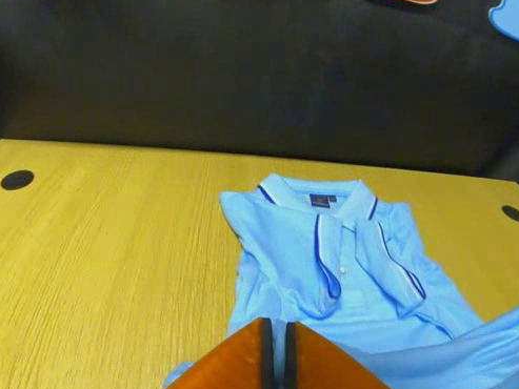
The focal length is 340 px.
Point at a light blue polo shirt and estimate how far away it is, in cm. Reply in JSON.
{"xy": [339, 272], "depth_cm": 32.5}
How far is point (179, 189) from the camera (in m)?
0.430
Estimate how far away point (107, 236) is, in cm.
33.1
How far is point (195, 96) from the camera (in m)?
0.470
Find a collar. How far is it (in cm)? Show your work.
Pixel: (287, 191)
Endpoints: (268, 176), (374, 210)
Size in the image = sqrt((374 - 268)^2 + (210 - 176)^2) = 111 px
Real size ≈ 15.2 cm
Distance = focal length * real size / size in the image = 340 * 15.2 / 111 = 46.6 cm
